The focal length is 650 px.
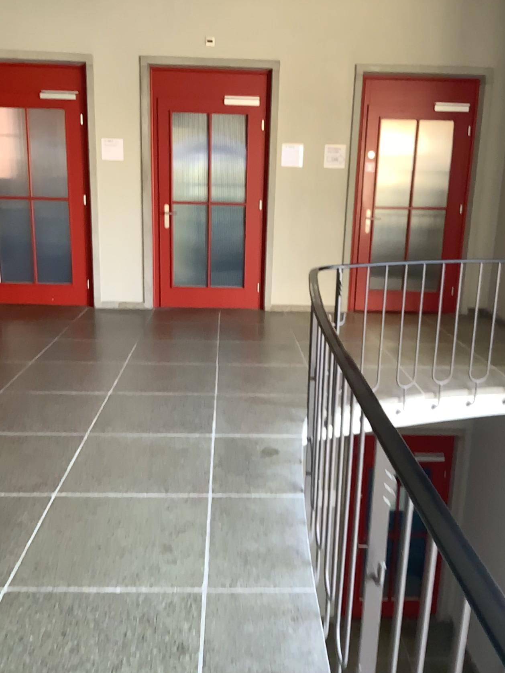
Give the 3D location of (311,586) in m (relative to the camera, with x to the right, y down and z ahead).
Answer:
(0.21, 0.89, 2.30)

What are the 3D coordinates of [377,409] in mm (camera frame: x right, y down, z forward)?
(301, 175, 1556)

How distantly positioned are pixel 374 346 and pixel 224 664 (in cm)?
282

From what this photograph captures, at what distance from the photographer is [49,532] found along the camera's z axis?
2599 millimetres

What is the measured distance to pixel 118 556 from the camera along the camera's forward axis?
8.06 feet

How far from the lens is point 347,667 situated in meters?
1.67

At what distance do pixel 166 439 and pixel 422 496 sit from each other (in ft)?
8.12

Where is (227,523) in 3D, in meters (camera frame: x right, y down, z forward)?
(-0.11, 0.78, 2.70)

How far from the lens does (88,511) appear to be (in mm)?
2765

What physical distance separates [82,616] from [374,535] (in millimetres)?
1159

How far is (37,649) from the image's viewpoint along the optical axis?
1.98 metres

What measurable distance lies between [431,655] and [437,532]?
0.65 feet

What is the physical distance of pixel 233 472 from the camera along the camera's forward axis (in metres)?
3.17

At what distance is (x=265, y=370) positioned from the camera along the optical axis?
4.74m

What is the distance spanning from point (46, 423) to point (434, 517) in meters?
2.97

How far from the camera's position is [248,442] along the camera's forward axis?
11.6ft

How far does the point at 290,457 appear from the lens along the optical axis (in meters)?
3.34
